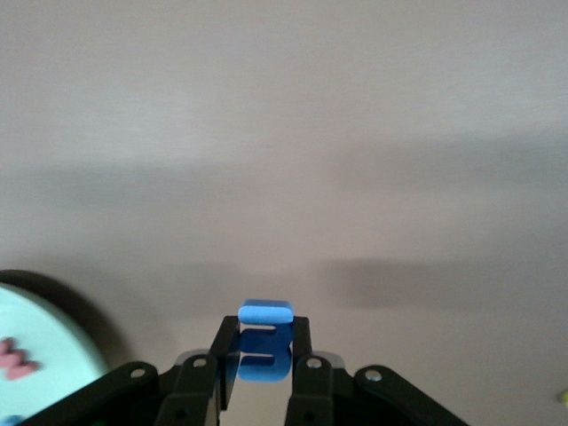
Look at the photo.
> Camera distance of the small blue letter at (264,341)?
0.147 meters
> how far away is the small blue letter at (264,341) from the spot at pixel (366,367)
0.049 meters
> Is the spot at pixel (366,367) in front of the spot at pixel (238,167), as seen from the camera? True or false?
True
> What is the true 3D distance from the spot at pixel (238,167) to the spot at pixel (485,351)?
0.212 meters
> Guess how far the spot at pixel (235,81) is from the lens.
0.219 meters
> 0.5 meters: is the spot at pixel (447,156) farther than that from the camera? True or false?
False
> What's the distance from my viewpoint to the spot at pixel (485,351)?
0.237 meters
